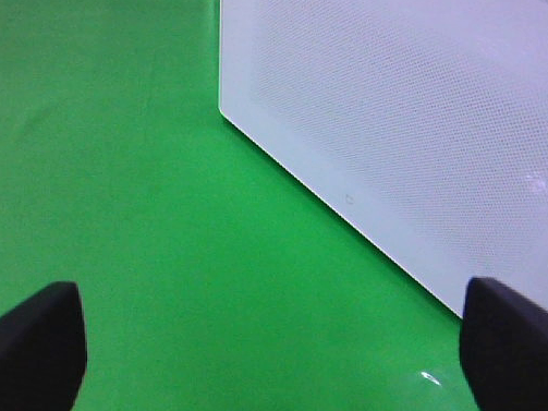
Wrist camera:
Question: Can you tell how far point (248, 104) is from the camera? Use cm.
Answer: 49.1

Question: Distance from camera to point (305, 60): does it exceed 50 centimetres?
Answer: no

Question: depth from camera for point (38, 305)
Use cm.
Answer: 10.4

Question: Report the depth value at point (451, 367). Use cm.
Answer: 39.2

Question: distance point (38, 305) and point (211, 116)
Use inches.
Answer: 18.4

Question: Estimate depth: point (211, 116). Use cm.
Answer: 55.7

